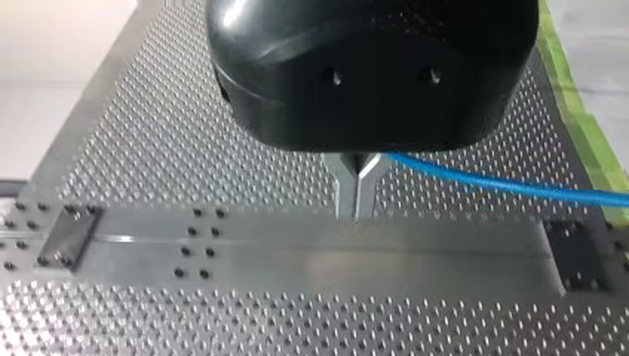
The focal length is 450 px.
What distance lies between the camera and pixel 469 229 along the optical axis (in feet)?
1.860

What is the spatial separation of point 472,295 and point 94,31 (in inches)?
68.18

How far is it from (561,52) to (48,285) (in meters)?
0.904

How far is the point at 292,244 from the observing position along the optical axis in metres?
0.560

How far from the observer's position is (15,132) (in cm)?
177.1

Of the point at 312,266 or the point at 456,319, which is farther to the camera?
the point at 312,266

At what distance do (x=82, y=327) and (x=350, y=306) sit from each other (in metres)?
0.296

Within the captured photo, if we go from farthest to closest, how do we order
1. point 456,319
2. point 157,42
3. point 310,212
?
point 157,42
point 310,212
point 456,319

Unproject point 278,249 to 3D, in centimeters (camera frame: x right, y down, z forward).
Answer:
(-5.1, 7.1, 55.4)

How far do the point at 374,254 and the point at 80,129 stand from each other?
50.6 centimetres

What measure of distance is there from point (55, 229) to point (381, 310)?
0.423 m

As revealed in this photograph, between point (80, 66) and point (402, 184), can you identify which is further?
point (80, 66)

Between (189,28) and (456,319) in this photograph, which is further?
(189,28)

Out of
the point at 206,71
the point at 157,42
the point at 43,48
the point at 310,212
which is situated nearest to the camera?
the point at 310,212

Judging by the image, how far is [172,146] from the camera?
68.5cm

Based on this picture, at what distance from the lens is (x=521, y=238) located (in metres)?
0.556

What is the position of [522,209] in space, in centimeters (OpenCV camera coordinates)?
(26.2, 2.3, 58.4)

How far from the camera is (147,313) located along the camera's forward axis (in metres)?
0.504

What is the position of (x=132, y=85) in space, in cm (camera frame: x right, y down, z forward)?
(-32.7, -18.7, 79.2)

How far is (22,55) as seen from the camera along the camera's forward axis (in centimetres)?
181.3

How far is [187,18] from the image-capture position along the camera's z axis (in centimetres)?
93.5

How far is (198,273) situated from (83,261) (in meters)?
0.144

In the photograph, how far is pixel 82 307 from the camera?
1.677 ft
